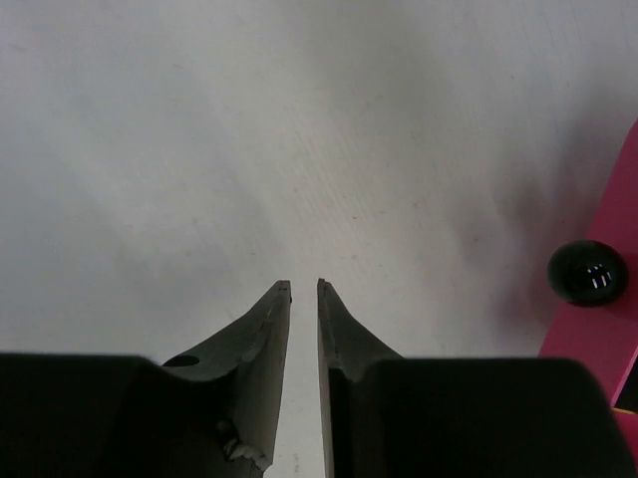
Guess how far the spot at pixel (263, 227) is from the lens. Somewhere near 0.220 meters.
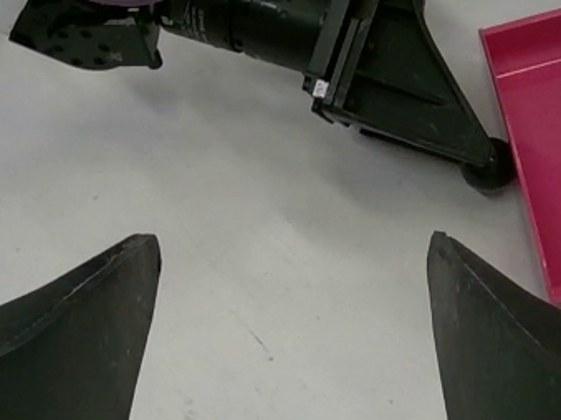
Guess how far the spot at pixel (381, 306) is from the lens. Somewhere near 0.362 meters.
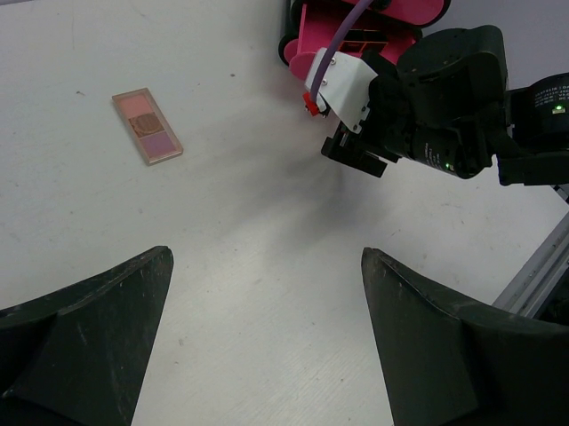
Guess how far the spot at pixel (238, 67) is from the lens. Somewhere near 0.524 meters.
